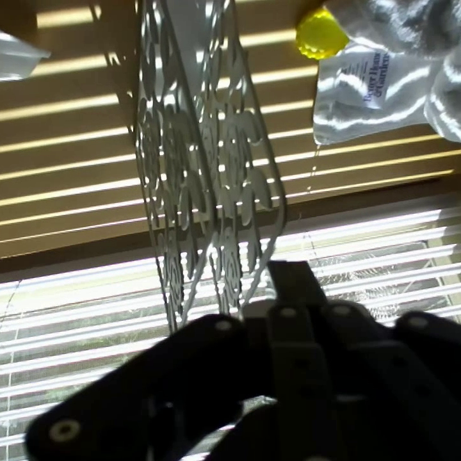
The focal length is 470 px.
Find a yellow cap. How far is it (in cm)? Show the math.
Location: (321, 39)
Opposite edges: (299, 50), (336, 23)
Size in the image = sqrt((336 - 299)^2 + (50 - 23)^2) = 46 px
Physical size: about 2.6 cm
Distance = focal length * physical size / size in the image = 470 * 2.6 / 46 = 26.6 cm
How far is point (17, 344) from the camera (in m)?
0.460
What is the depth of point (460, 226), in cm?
50.3
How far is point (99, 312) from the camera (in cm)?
47.3
